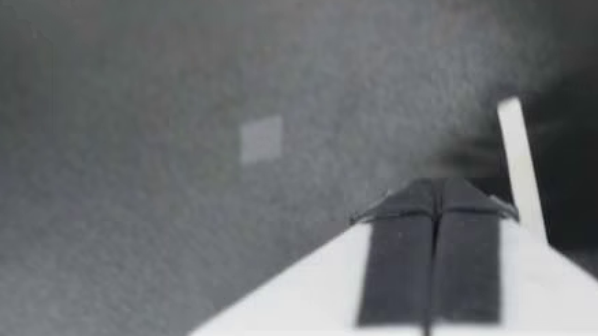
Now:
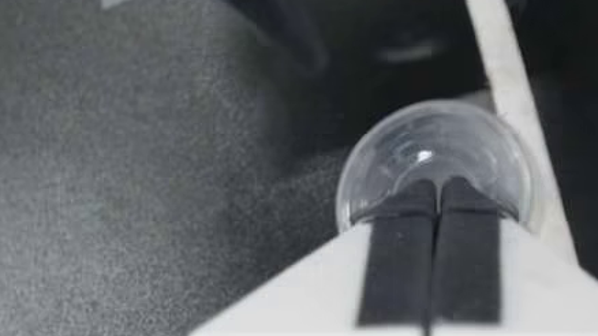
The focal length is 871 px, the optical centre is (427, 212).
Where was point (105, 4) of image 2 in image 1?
[243, 161]
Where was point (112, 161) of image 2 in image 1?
[235, 274]
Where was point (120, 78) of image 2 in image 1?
[248, 215]
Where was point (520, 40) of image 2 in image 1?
[546, 225]
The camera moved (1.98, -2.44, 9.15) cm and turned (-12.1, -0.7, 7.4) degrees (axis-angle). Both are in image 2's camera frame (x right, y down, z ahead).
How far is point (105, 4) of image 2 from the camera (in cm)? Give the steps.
Same point in image 1: (243, 161)
Lens distortion: small
Corrected for the turn = (243, 161) rotated by (12.1, 0.7, -7.4) degrees = (231, -3)
Parallax in x = 231 - 105 = 126 px
Pixels from centre = 231 - 427 = -196 px
Depth = (focal length × move right - pixels from centre × move ahead) / parallax = (871 × 1.98 - (-196) × 9.15) / 126 = (1724.58 - (-1793.4)) / 126 = 3517.98 / 126 = 27.9 cm
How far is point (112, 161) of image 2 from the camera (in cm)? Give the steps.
Same point in image 1: (235, 274)
Lens distortion: small
Corrected for the turn = (235, 274) rotated by (12.1, 0.7, -7.4) degrees = (243, 113)
Parallax in x = 243 - 112 = 131 px
Pixels from centre = 243 - 427 = -184 px
Depth = (focal length × move right - pixels from centre × move ahead) / parallax = (871 × 1.98 - (-184) × 9.15) / 131 = (1724.58 - (-1683.6)) / 131 = 3408.18 / 131 = 26.0 cm
